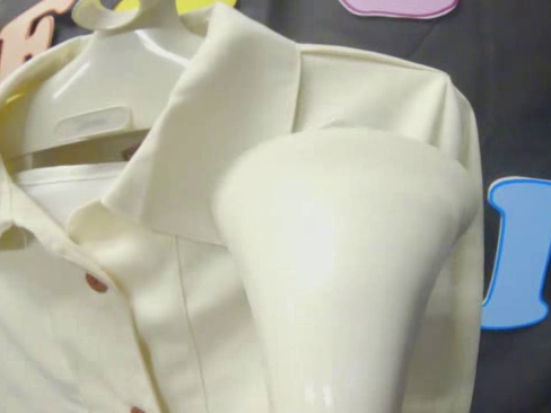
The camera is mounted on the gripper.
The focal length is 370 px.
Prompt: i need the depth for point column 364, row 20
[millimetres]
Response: Approx. 477 millimetres.

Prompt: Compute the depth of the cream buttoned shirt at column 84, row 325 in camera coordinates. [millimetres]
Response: Approx. 181 millimetres.

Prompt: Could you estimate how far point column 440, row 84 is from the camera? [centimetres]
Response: Approx. 17.7 centimetres.

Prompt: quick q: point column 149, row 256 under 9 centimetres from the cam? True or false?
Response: False.

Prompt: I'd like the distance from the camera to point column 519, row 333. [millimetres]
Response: Approx. 531 millimetres.

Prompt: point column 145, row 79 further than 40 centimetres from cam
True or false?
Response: False.

